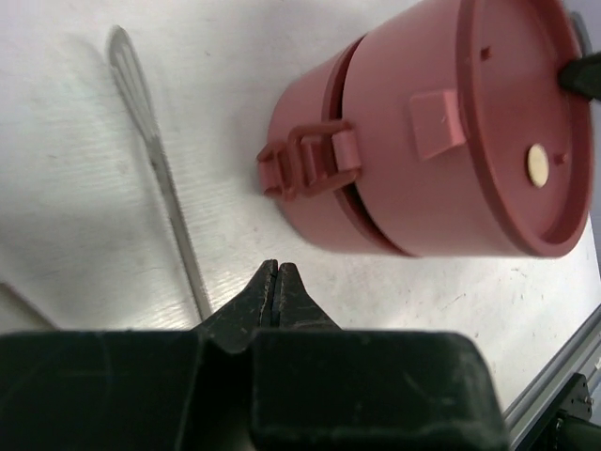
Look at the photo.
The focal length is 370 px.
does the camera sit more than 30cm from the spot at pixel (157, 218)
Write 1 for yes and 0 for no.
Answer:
0
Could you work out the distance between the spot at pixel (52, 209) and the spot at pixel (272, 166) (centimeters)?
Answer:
11.8cm
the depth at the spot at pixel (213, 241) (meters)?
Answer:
0.233m
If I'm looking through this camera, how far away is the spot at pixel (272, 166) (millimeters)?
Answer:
217mm
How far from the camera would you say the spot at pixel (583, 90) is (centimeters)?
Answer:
20.8cm
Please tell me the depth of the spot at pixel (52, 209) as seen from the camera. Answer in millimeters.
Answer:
187mm
